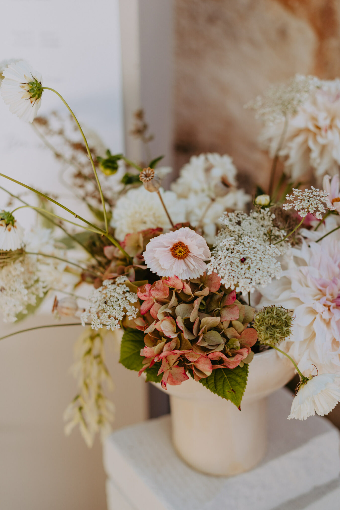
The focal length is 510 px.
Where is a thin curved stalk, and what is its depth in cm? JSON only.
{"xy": [88, 153], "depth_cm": 54.8}
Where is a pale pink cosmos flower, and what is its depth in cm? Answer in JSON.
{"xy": [178, 254], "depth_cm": 54.1}
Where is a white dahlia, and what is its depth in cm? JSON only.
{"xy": [146, 211], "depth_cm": 69.5}
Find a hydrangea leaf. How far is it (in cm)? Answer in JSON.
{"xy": [228, 383], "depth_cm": 56.1}
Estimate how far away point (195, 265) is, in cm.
54.2
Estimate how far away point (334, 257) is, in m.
0.603
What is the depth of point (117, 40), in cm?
95.9
